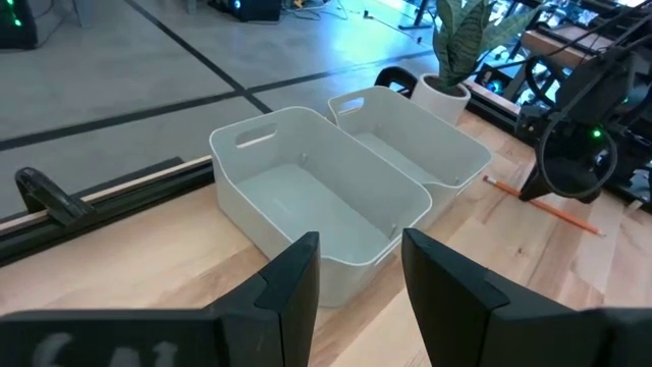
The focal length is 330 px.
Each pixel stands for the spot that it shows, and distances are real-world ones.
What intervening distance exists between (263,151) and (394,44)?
422.4 centimetres

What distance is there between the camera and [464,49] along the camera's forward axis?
0.52 meters

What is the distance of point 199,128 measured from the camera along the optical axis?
6.208 feet

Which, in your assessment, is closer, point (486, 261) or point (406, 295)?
point (406, 295)

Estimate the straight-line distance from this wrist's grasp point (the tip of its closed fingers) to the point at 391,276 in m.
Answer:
0.25

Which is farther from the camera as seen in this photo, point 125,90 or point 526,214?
point 125,90

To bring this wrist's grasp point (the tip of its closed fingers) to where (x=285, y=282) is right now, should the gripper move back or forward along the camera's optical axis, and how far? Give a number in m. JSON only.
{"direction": "back", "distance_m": 0.040}

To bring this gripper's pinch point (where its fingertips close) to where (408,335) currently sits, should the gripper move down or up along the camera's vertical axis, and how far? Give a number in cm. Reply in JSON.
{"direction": "down", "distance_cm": 11.6}

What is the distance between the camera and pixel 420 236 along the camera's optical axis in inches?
3.96

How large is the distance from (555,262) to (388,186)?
26.0cm

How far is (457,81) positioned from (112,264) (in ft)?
1.81

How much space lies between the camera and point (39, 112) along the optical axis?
5.489 ft

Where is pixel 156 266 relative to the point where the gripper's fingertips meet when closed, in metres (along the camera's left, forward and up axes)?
(0.162, 0.179, -0.050)

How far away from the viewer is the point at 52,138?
156.4cm

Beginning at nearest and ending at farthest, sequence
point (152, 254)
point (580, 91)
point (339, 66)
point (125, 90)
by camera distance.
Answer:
point (152, 254)
point (580, 91)
point (125, 90)
point (339, 66)

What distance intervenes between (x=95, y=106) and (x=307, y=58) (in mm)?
1838

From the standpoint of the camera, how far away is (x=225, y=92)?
2.28 meters

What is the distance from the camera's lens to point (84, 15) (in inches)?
103.66

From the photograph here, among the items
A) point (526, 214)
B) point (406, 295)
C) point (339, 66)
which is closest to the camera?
point (406, 295)

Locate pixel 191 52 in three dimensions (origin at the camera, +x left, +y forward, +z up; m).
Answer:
(1.099, 2.607, 1.072)

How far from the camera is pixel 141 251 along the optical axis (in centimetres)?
29.5

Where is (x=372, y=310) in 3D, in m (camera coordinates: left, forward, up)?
(-0.041, 0.310, -0.116)

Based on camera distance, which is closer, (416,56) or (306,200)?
(306,200)

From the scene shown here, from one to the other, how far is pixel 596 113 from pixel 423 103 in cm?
26.3

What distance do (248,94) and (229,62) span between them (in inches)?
19.99

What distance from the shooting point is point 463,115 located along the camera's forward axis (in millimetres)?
706

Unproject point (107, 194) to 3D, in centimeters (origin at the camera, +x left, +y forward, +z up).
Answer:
(21.3, 31.5, -0.6)
